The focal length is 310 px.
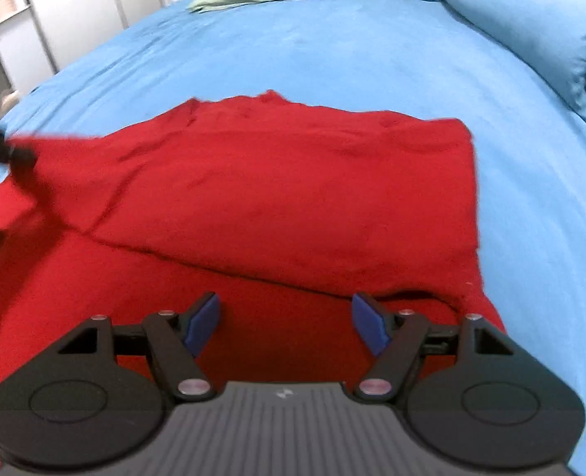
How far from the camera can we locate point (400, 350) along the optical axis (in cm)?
7.4

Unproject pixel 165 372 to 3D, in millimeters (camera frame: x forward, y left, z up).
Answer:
(63, 30, -32)

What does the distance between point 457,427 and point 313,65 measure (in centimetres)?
43.9

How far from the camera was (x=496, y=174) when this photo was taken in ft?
0.687

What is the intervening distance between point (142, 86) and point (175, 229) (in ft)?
1.277

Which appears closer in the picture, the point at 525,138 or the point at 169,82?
the point at 525,138

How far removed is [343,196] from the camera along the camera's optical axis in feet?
0.663

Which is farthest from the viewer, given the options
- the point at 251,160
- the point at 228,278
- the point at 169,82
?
the point at 169,82

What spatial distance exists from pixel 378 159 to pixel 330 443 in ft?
0.703

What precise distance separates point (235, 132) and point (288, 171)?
8.1 cm

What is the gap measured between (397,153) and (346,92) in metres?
0.141

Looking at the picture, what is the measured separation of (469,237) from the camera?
16.5 centimetres

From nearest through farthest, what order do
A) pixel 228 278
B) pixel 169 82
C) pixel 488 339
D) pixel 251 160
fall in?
pixel 488 339 → pixel 228 278 → pixel 251 160 → pixel 169 82

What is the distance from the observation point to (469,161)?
20.7cm

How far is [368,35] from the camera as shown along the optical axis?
454 millimetres

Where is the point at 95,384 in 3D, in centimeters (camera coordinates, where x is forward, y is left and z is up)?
(5.2, 4.4, -3.2)

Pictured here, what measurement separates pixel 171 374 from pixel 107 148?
0.973 ft

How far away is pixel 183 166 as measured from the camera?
24.4cm

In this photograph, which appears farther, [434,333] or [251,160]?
[251,160]

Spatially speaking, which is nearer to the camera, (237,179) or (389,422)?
(389,422)

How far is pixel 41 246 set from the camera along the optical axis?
0.641 feet

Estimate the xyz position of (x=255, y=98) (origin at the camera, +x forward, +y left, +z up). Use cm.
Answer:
(31.8, 4.2, 15.8)

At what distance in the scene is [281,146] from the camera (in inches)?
9.74
